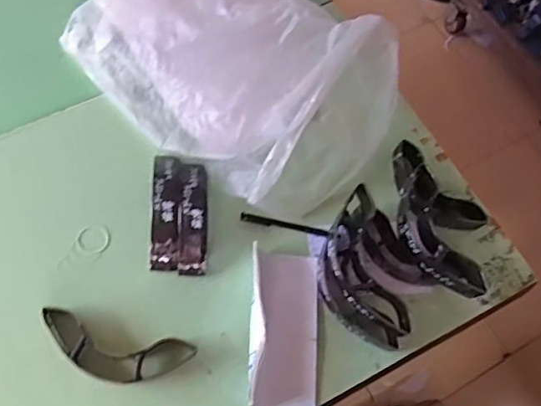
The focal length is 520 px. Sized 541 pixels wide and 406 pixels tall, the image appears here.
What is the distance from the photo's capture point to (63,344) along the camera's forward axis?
0.59m

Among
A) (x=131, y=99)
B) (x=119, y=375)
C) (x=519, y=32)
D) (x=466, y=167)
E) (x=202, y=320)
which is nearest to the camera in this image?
(x=119, y=375)

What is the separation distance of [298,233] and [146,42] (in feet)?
1.10

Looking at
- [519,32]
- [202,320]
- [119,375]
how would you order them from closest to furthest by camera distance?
1. [119,375]
2. [202,320]
3. [519,32]

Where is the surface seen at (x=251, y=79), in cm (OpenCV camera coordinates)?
(-3.2, -16.4, 70.6)

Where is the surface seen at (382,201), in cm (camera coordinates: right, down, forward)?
(15.2, -0.1, 78.2)

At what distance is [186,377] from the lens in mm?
628

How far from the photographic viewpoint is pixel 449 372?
1.50 meters

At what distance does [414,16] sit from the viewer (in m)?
1.84

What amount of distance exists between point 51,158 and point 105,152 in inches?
3.03

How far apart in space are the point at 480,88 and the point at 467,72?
0.07m

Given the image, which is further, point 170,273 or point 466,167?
point 466,167

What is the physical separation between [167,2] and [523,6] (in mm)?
1294

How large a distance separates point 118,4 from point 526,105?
1.42m

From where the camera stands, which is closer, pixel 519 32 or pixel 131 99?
pixel 131 99

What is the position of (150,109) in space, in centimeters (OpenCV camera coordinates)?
(-17.2, -13.2, 71.9)

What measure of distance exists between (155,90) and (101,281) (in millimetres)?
274

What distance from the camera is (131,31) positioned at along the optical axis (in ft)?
2.34

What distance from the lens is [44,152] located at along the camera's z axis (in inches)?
27.32

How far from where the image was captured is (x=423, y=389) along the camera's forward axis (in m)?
1.48

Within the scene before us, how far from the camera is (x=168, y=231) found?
0.64 meters

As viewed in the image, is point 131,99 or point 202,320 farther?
point 131,99

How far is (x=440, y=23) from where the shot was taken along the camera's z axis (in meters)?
1.82
